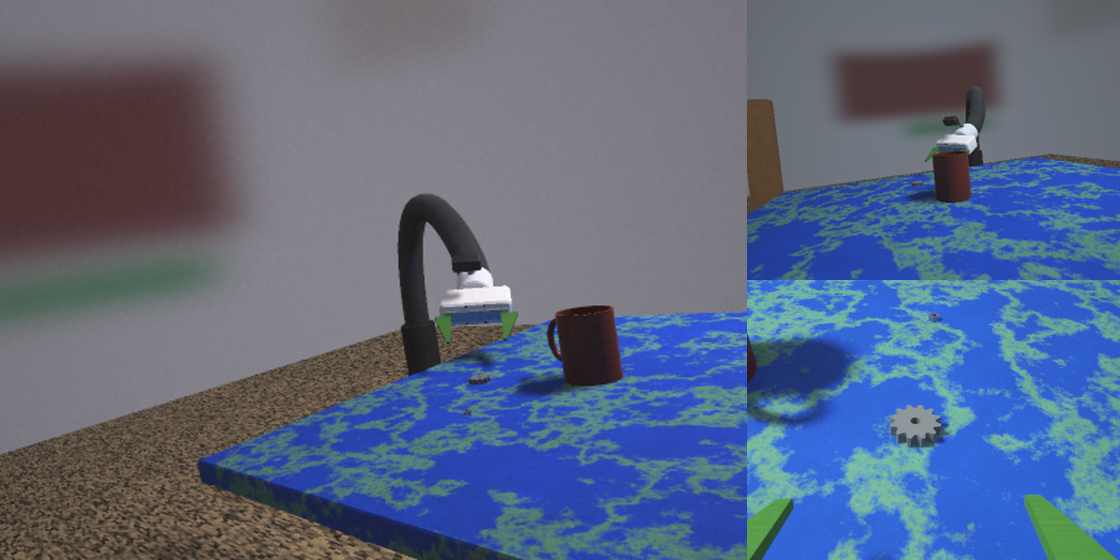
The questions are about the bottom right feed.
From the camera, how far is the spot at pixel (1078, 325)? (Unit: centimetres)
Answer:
Roughly 37.5 cm from the viewpoint.
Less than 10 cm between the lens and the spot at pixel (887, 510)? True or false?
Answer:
false
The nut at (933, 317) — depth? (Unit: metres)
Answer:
I'd say 0.357 m.
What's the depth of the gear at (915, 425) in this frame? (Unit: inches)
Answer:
Depth: 9.3 in.
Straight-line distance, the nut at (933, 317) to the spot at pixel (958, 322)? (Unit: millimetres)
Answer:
I get 26 mm.
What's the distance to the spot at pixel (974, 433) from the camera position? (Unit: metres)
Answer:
The spot at pixel (974, 433) sits about 0.246 m away.
